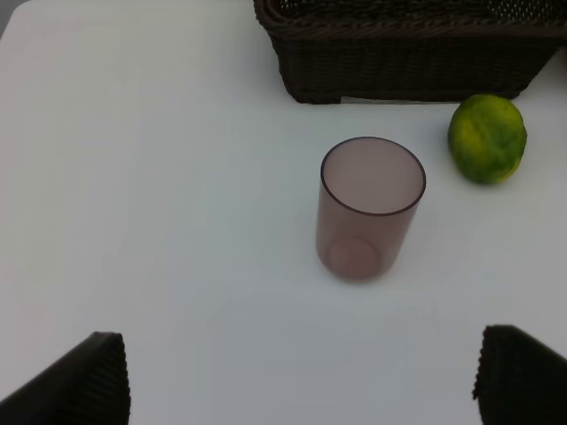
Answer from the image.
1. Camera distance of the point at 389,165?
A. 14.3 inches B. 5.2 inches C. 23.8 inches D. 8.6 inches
A
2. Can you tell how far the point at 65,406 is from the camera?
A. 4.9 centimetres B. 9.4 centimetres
B
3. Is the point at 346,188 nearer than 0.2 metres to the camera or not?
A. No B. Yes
A
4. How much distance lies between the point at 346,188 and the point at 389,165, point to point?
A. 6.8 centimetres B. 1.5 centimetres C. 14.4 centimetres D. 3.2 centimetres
D
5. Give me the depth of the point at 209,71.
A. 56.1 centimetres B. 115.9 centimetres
A
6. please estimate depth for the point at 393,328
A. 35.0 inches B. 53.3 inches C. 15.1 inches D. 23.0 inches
C
